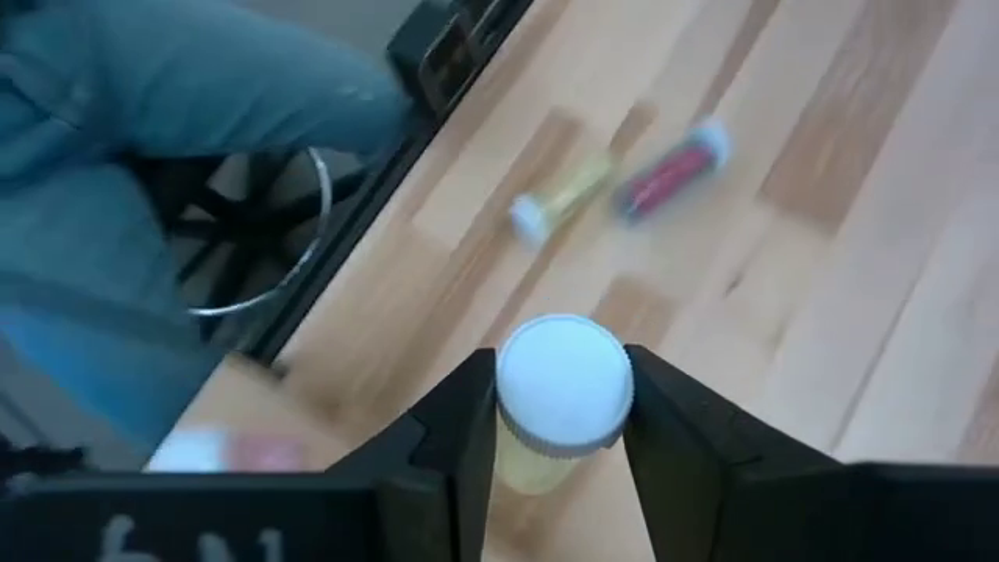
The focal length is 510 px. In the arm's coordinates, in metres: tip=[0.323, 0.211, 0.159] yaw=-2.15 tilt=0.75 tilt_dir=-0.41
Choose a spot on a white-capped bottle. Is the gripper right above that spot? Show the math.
White-capped bottle: at (558, 395)
Spot straight below the gripper: (554, 371)
Gap right in the image ~ 0.001 m
Gap up in the image ~ -0.008 m
Image right, in the arm's axes = (cos(yaw), sin(yaw)) = (cos(-2.15), sin(-2.15)) = (-0.547, -0.837)
Image up, in the arm's axes = (-sin(yaw), cos(yaw)) = (0.837, -0.547)
Move = gap right * image right + gap up * image up = 0.001 * (-0.547, -0.837) + (-0.008) * (0.837, -0.547) = (-0.007, 0.004) m
Goal = tip + move = (0.323, 0.211) + (-0.007, 0.004) = (0.316, 0.215) m
Distance to move = sqrt((-0.007)**2 + 0.004**2) = 0.008 m
Lined up (within 0.02 m)? 0.008 < 0.02, so yes
